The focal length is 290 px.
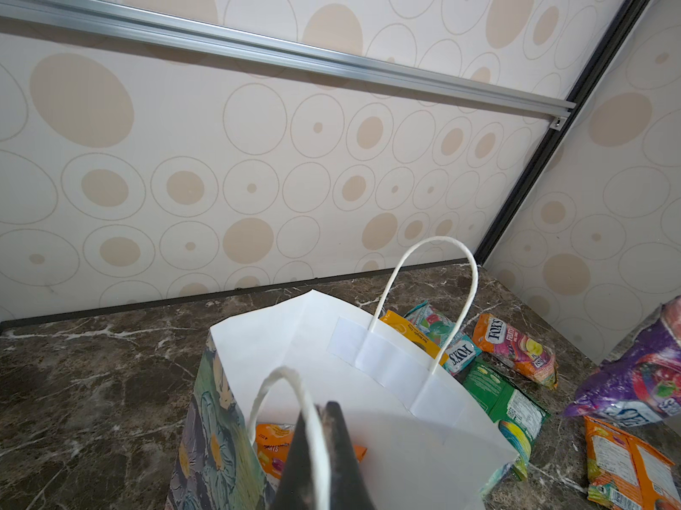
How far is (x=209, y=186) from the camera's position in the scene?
0.482 metres

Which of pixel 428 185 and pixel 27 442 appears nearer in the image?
pixel 27 442

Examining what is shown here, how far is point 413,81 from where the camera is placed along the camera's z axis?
1.657 feet

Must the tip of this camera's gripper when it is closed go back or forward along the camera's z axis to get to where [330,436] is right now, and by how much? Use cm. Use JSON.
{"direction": "back", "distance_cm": 1.7}

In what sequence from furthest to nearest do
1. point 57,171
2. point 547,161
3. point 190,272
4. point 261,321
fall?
point 547,161 → point 190,272 → point 57,171 → point 261,321

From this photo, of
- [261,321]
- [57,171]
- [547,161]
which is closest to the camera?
[261,321]

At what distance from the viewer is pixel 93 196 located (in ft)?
1.338

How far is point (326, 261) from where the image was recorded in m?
0.716

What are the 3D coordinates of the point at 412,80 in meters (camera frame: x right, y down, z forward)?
(0.122, -0.282, 0.503)

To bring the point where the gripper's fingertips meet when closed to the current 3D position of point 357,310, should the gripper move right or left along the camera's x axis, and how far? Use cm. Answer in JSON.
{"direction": "right", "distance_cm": 2.3}

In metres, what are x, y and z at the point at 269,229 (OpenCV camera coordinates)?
(-0.151, -0.050, 0.588)

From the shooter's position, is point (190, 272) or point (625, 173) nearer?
point (190, 272)

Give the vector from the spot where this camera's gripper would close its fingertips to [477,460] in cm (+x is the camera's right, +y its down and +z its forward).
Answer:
(10.6, 8.8, 11.9)

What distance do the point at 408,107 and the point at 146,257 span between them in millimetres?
565

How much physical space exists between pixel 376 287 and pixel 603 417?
50.1 centimetres

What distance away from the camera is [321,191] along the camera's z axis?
597mm

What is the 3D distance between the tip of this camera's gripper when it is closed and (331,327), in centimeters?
18.5

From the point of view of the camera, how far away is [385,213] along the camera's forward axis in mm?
718

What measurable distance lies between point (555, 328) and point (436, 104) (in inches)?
25.77

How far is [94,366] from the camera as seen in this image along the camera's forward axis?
1.341ft

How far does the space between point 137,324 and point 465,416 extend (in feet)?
1.713

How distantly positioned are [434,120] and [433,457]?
0.576 metres

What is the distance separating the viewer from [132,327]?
0.472 meters

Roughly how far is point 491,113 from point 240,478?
780 millimetres

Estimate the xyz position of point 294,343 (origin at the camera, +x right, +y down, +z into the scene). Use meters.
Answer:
(-0.045, 0.079, 0.271)

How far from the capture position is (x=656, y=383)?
8.97 inches

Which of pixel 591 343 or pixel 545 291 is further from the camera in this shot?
pixel 545 291
